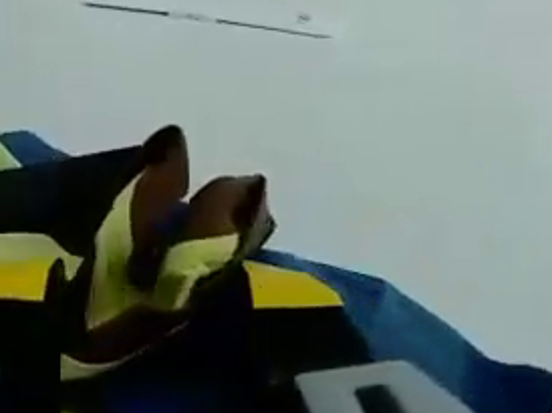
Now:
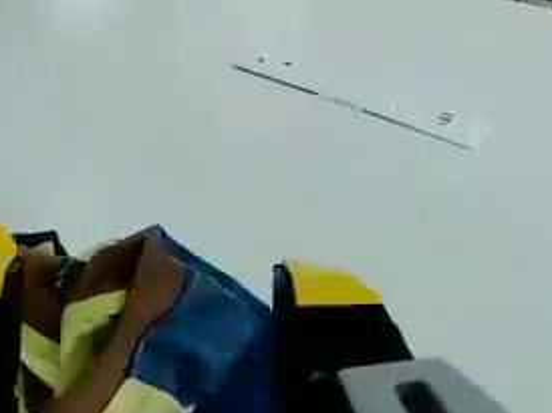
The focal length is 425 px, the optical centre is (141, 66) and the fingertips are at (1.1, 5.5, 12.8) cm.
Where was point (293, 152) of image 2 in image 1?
[147, 60]
